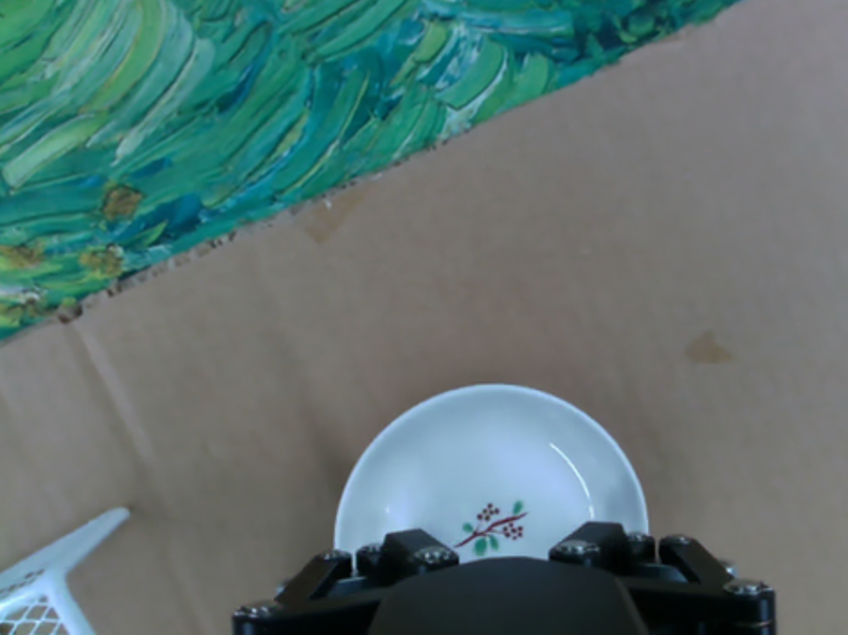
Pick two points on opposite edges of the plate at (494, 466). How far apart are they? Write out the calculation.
Real span ≈ 9.5 cm
Edges: (351, 473), (634, 473)
Apparent span = 634 − 351 = 283 px
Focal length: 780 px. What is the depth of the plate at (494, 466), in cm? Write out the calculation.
Distance from the camera = focal length × real span ÷ apparent span = 780 × 9.5 ÷ 283 = 26.2 cm
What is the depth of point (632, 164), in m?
0.289
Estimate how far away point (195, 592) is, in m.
0.276
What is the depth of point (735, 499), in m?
0.294
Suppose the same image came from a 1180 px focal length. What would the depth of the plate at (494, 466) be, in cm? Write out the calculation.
Distance from the camera = focal length × real span ÷ apparent span = 1180 × 9.5 ÷ 283 = 39.6 cm
